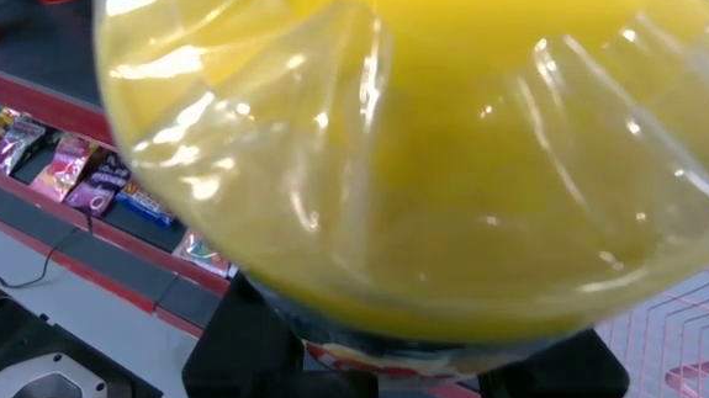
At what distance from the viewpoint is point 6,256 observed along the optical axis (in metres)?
1.35

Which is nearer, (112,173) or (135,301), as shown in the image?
(112,173)

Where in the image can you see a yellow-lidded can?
[423, 136]

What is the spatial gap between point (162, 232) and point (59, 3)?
0.43 meters

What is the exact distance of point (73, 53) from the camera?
51.5cm

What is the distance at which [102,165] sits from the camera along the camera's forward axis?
3.053 ft

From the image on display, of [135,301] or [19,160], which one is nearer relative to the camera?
[19,160]

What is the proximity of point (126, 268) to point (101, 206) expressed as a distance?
0.45 meters

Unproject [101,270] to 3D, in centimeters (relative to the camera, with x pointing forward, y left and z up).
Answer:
(123.3, 78.2, -22.1)

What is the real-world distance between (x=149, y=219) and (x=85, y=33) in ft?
1.32

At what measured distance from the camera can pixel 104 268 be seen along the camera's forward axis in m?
1.23

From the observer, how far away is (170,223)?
2.695 ft

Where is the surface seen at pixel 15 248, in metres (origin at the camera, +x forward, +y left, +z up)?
(1.358, 1.161, -0.169)

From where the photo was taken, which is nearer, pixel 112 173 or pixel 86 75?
pixel 86 75

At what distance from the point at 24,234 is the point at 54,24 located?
1.08 m

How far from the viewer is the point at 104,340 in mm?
1195

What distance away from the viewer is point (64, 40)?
536 mm

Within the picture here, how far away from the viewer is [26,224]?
4.408ft
